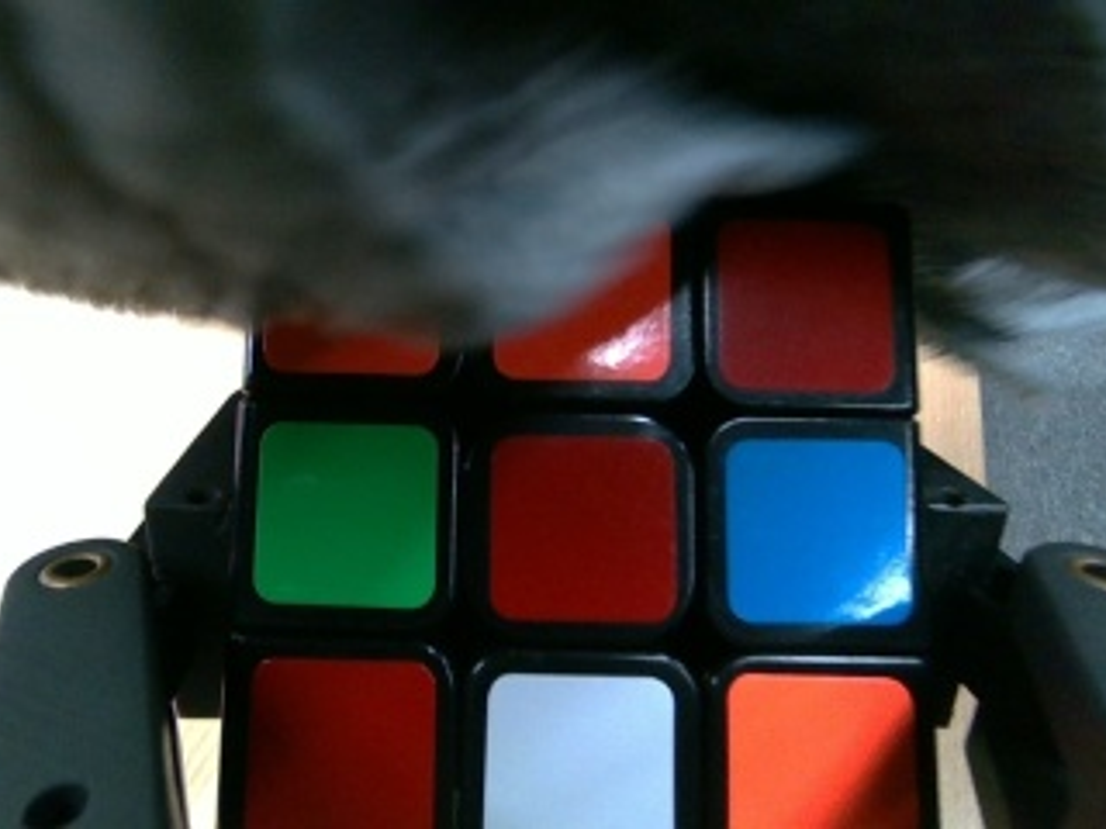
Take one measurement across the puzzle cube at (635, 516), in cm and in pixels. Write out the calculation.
Actual size ≈ 6.3 cm
Opposite edges: (240, 516), (914, 516)
Apparent size = 914 - 240 = 674 px
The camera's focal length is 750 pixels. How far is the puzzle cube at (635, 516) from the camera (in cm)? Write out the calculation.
Distance from the camera = focal length × actual size / apparent size = 750 × 6.3 / 674 = 7.0 cm
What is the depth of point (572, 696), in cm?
6.7
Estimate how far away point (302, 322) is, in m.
0.07
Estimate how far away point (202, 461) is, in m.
0.08
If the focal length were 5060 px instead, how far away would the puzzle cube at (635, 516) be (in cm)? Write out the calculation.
Distance from the camera = focal length × actual size / apparent size = 5060 × 6.3 / 674 = 47.3 cm
